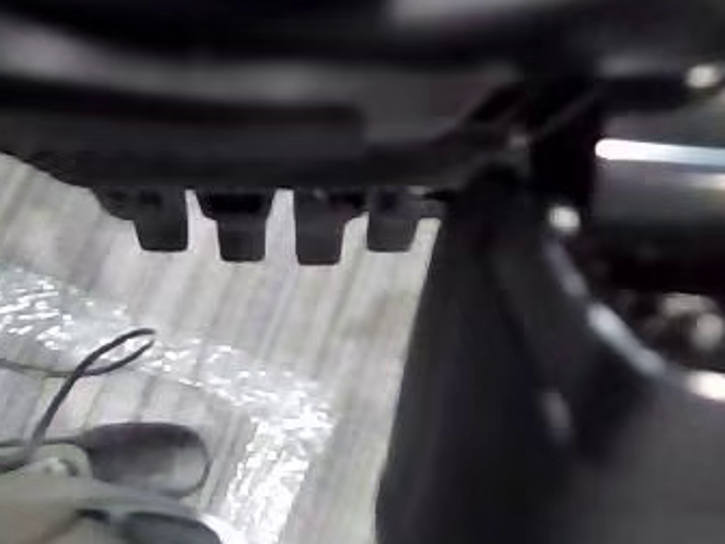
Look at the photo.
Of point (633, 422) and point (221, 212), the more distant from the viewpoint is point (221, 212).
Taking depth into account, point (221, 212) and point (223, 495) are 0.534 metres apart.
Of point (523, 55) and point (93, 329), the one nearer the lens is point (523, 55).
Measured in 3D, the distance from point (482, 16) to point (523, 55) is 0.004 metres.
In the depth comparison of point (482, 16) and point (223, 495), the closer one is point (482, 16).
